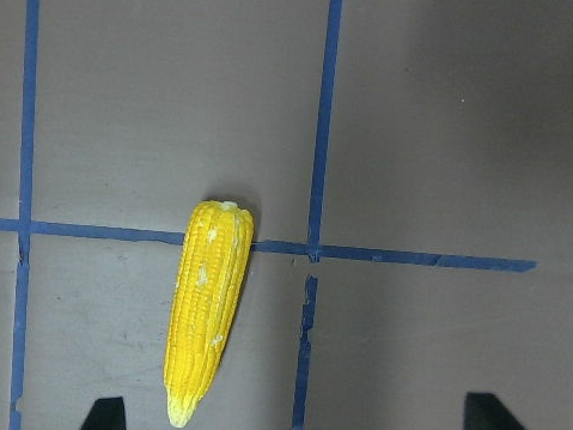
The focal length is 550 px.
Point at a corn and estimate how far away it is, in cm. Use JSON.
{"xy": [221, 228], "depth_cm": 41.1}
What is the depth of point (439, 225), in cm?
45.8
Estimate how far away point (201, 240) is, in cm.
41.4
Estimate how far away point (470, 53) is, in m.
0.44
